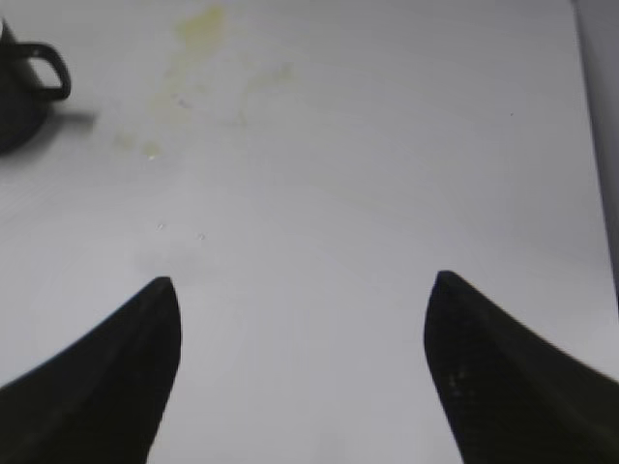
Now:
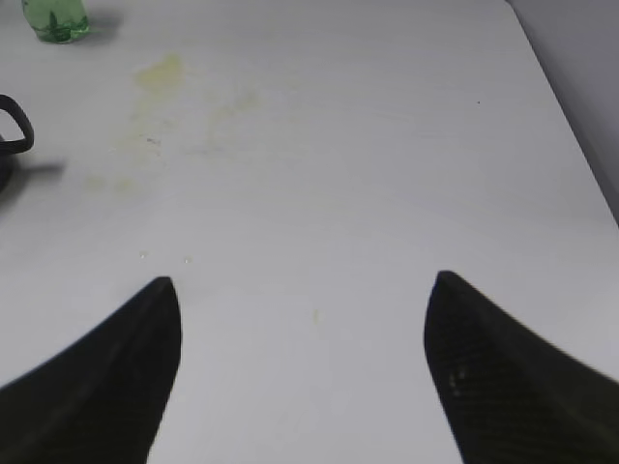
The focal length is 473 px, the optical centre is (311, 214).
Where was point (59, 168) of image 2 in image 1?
[91, 119]
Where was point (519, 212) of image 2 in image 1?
[524, 241]
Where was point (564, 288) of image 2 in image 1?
[547, 325]
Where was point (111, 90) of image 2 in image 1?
[149, 39]
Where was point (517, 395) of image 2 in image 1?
on the gripper
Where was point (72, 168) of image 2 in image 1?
[103, 121]
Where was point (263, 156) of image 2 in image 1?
[288, 139]
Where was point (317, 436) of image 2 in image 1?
[293, 423]
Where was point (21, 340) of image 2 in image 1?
[42, 288]
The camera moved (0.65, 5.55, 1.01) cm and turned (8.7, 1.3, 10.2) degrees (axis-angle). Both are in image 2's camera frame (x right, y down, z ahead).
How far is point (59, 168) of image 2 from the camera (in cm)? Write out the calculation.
In image 1: (91, 119)
Lens distortion: small
With the camera's turn undone = (91, 119) rotated by (-8.7, -1.3, -10.2) degrees = (74, 232)
Disparity in y = 232 − 168 = 64 px
Pixels from centre = 232 − 214 = 18 px
Depth = (focal length × move down − pixels from centre × move ahead) ÷ disparity = (473 × 5.55 − 18 × 1.01) ÷ 64 = (2625.15 − 18.18) ÷ 64 = 2606.97 ÷ 64 = 40.7 cm
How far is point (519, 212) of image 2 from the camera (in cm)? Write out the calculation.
In image 1: (524, 241)
Lens distortion: small
With the camera's turn undone = (524, 241) rotated by (-8.7, -1.3, -10.2) degrees = (522, 275)
Disparity in y = 275 − 212 = 63 px
Pixels from centre = 275 − 214 = 61 px
Depth = (focal length × move down − pixels from centre × move ahead) ÷ disparity = (473 × 5.55 − 61 × 1.01) ÷ 63 = (2625.15 − 61.61) ÷ 63 = 2563.54 ÷ 63 = 40.7 cm
